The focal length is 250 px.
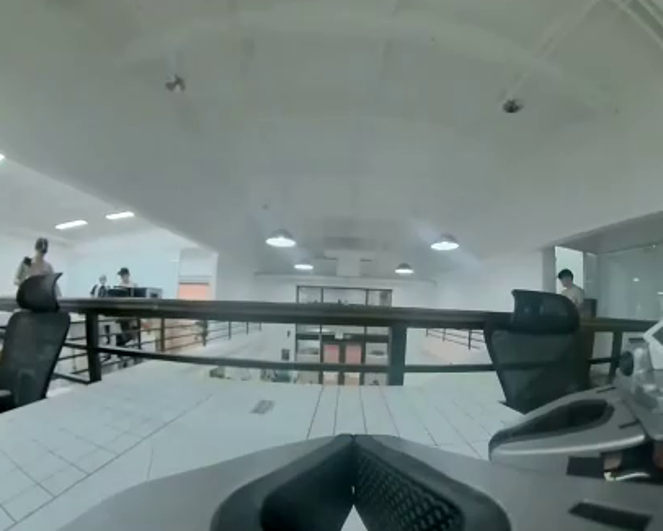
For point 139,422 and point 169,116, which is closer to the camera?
point 139,422

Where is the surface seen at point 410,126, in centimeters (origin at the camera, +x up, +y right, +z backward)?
(187.5, 100.3, -305.6)

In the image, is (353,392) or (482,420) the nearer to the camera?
(482,420)

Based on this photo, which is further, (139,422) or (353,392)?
(353,392)

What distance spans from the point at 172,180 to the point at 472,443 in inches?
165.74

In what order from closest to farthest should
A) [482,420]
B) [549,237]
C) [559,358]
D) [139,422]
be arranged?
1. [139,422]
2. [482,420]
3. [559,358]
4. [549,237]

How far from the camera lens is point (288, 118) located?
10.246ft

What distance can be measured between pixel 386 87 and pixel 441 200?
2.46 metres

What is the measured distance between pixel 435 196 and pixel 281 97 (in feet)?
9.89

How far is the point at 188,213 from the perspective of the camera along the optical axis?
382.6 centimetres

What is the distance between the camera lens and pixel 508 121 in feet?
8.33

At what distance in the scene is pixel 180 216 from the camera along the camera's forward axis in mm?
3670

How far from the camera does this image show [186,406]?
503mm

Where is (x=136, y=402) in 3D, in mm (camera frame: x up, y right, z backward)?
(-319, -505, -475)

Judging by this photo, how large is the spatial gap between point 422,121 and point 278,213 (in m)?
3.36

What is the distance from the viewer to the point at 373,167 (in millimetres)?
3912

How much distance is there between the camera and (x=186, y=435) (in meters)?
0.37

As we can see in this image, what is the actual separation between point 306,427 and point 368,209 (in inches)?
192.19

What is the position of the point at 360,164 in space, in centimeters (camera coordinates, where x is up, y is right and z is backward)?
(162.2, 43.3, -387.2)

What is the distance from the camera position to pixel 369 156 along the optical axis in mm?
3676

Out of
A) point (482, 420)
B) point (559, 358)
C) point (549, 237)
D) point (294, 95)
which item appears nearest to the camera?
point (482, 420)

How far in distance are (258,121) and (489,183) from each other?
12.004 feet

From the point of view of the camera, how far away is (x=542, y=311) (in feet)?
2.55
